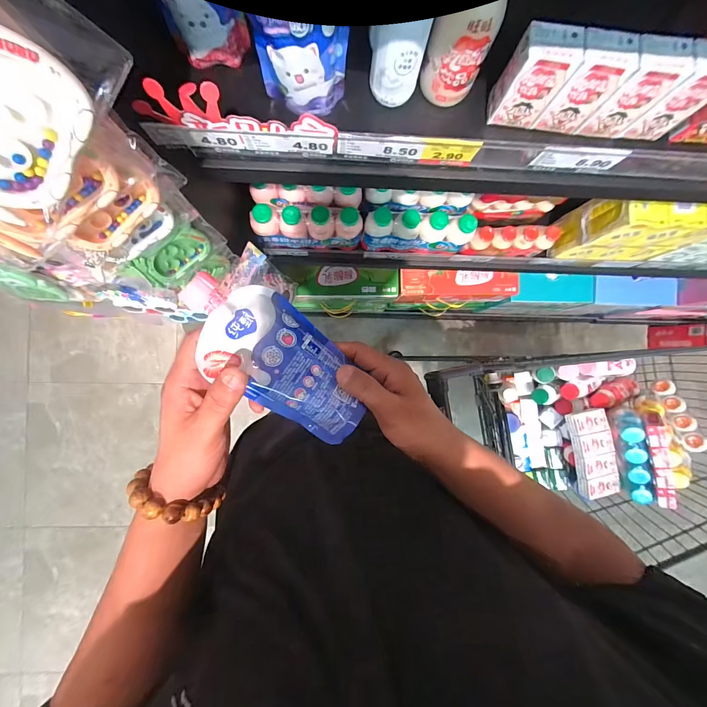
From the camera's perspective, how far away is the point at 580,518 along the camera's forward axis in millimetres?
301

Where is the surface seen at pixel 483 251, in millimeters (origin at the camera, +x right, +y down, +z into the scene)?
(269, -211, 669)

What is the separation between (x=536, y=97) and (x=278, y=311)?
335mm

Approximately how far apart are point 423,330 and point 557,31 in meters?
1.151

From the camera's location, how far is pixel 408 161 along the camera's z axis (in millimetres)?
358

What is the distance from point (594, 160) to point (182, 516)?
0.525 metres

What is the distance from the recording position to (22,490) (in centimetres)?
127.7

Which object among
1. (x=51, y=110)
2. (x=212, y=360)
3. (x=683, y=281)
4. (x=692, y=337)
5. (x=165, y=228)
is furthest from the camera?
(x=692, y=337)

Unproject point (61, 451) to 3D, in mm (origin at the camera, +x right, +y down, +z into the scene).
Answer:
(-1174, 393, 1304)

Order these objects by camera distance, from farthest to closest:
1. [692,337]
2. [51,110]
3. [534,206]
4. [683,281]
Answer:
[692,337] → [683,281] → [534,206] → [51,110]

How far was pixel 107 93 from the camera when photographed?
17.5 cm

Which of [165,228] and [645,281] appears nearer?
[165,228]

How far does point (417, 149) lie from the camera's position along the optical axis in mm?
340

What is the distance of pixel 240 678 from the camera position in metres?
0.179

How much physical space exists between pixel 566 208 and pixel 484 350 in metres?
0.841

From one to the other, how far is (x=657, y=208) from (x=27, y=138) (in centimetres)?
74.7

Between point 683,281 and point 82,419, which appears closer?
point 683,281

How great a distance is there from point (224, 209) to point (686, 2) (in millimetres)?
640

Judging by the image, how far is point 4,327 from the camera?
1263mm

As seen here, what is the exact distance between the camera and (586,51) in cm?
28.3

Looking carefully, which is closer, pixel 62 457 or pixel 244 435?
pixel 244 435

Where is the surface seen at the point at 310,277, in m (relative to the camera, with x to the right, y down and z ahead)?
(-0.124, -0.221, 0.938)

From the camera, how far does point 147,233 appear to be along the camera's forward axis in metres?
0.309
